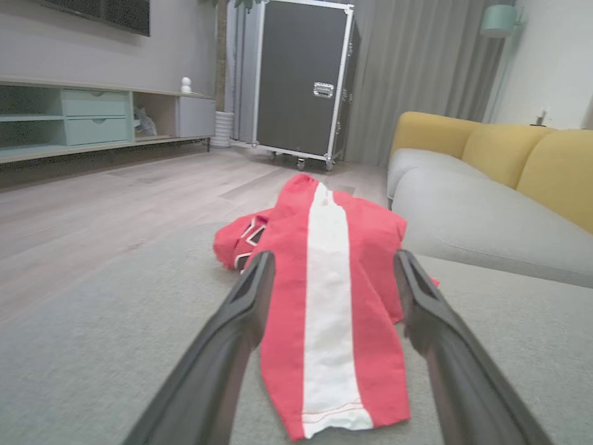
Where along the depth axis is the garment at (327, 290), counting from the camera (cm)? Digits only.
24.3

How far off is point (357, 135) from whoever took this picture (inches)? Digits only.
139.6

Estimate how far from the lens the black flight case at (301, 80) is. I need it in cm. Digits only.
249.4

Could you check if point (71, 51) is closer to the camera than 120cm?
No.

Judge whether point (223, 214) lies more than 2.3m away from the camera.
No.

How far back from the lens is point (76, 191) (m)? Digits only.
1.620

